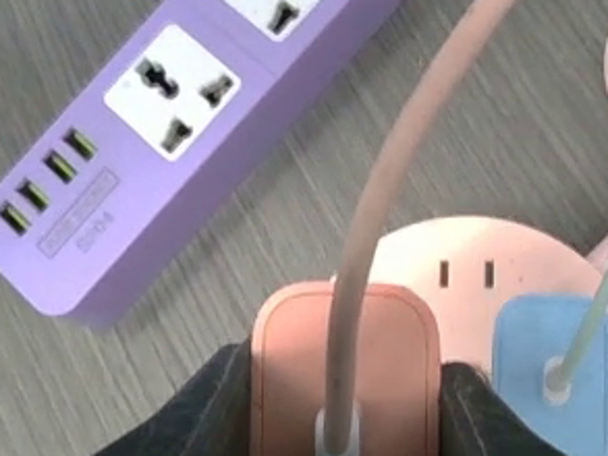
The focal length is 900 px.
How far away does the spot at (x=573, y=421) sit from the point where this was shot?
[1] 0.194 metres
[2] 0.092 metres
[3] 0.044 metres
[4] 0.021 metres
1
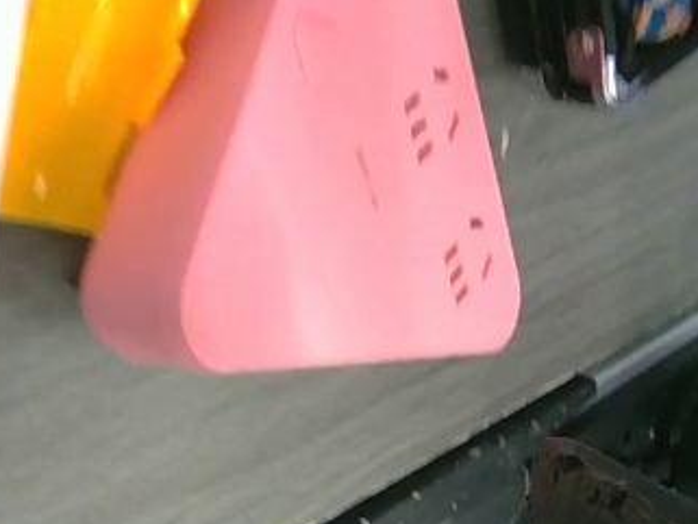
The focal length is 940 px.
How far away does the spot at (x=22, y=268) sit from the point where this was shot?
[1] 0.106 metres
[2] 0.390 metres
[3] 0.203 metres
3
